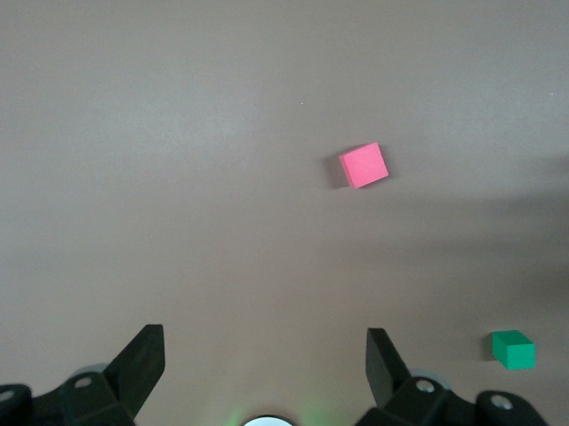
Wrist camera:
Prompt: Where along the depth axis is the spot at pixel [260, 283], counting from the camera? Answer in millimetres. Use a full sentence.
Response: Relative to the camera, the spot at pixel [260, 283] sits at a depth of 668 mm.

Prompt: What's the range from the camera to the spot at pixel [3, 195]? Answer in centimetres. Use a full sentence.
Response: The spot at pixel [3, 195] lies at roughly 65.1 cm from the camera.

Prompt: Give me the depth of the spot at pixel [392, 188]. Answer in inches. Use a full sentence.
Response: In this image, the depth of the spot at pixel [392, 188] is roughly 24.8 in.

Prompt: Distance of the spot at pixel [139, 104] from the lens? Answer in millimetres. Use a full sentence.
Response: Looking through the camera, the spot at pixel [139, 104] is about 616 mm away.

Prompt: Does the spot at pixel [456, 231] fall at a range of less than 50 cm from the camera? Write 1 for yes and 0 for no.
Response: 0

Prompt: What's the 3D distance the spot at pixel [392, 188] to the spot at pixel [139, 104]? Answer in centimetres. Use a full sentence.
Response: A string stretched from the spot at pixel [392, 188] to the spot at pixel [139, 104] would measure 48.3 cm.

